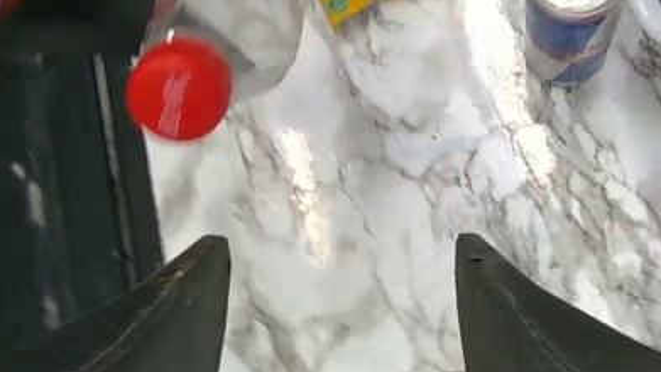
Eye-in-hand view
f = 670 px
Input: Is the red cap at pixel <181, 80> wider than a width of 70 mm?
Output: No
Input: Keeping the camera still, which direction would the red cap at pixel <181, 80> have to move to be centred left-to-right in the image? Answer left or right.
Output: Right
